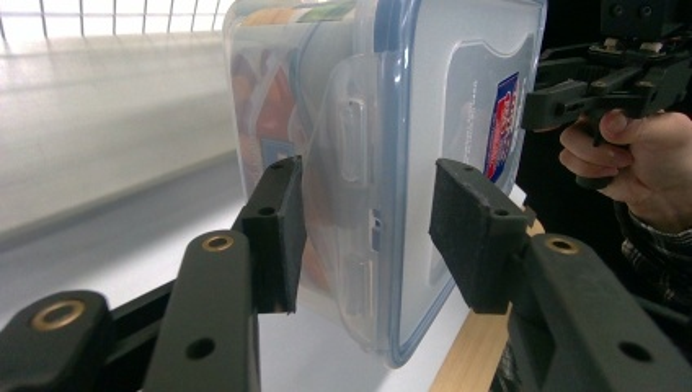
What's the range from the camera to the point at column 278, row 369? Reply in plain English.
The camera depth at the point at column 278, row 369 is 23.1cm.
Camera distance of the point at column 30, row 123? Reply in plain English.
The distance from the camera to the point at column 30, row 123 is 23.1cm.
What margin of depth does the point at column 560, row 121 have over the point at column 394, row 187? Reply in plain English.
The distance from the camera to the point at column 560, row 121 exceeds that to the point at column 394, row 187 by 10.2cm.
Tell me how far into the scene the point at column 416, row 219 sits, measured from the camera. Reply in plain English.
From the viewpoint of this photo, the point at column 416, row 219 is 13.7cm away.
